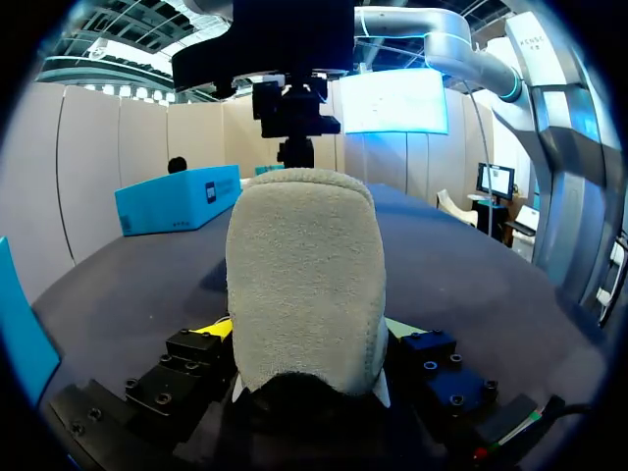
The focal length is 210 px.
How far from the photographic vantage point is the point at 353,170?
2222 millimetres

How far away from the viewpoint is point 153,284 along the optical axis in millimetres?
216

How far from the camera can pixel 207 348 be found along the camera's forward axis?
2.49 inches

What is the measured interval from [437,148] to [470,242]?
2.14 meters

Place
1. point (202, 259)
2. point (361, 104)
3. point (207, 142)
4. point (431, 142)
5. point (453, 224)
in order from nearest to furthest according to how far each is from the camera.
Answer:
point (202, 259) < point (453, 224) < point (361, 104) < point (431, 142) < point (207, 142)

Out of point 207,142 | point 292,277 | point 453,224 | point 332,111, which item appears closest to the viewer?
point 292,277

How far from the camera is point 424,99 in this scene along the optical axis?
1302 millimetres

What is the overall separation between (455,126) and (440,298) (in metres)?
2.55

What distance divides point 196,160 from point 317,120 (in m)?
2.69

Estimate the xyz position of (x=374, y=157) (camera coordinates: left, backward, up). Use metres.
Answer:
(-0.682, -2.095, 0.914)

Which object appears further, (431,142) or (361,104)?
(431,142)

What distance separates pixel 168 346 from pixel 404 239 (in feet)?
1.13

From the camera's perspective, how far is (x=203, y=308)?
181 millimetres

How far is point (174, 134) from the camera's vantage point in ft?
6.16

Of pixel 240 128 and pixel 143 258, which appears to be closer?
pixel 143 258

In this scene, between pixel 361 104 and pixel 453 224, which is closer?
pixel 453 224

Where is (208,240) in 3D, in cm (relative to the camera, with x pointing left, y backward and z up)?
(19.9, -36.3, -0.1)

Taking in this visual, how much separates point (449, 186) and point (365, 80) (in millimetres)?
1479

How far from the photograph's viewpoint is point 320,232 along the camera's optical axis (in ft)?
0.19

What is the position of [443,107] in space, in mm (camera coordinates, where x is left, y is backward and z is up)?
(-1105, -1228, 1125)

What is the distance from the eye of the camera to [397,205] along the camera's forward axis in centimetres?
57.1

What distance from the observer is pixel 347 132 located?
6.166ft

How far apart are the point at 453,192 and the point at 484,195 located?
583 mm
